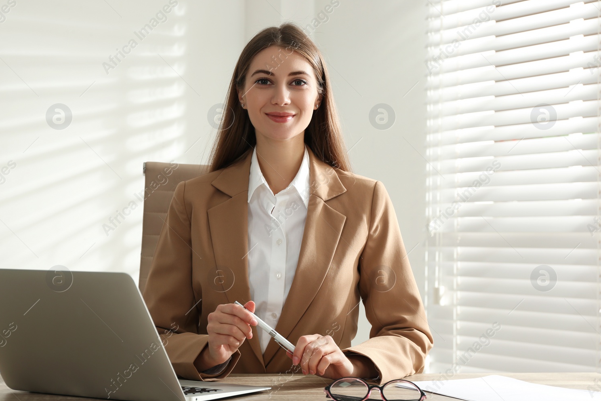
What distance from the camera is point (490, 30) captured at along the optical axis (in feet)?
7.32

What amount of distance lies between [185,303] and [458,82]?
64.8 inches

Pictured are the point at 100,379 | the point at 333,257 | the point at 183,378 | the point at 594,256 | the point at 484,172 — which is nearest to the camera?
the point at 100,379

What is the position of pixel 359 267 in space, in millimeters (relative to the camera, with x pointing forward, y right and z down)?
(1439, 167, 191)

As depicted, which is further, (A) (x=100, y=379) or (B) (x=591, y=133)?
(B) (x=591, y=133)

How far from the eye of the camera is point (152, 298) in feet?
4.36

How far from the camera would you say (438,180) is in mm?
2406

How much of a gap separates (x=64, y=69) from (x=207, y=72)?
2.81 ft

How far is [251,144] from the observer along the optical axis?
1.63 metres

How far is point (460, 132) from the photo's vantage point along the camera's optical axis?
7.70 ft

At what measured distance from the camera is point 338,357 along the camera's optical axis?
3.37 feet

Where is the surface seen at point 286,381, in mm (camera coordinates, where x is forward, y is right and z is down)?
(1035, -29, 369)

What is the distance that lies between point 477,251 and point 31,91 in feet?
6.61

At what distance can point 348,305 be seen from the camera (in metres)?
1.40

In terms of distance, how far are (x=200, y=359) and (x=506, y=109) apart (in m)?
1.71

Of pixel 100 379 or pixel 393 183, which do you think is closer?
pixel 100 379

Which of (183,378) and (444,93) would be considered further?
(444,93)

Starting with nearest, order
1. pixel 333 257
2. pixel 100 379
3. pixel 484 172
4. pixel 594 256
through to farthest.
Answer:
pixel 100 379 < pixel 333 257 < pixel 594 256 < pixel 484 172

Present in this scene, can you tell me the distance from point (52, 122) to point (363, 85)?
1.51 metres

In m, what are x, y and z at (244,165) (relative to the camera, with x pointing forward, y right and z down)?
(1.53, -0.17, -0.11)

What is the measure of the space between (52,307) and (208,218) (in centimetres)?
64

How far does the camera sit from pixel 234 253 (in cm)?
135

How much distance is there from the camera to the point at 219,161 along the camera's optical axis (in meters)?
1.60
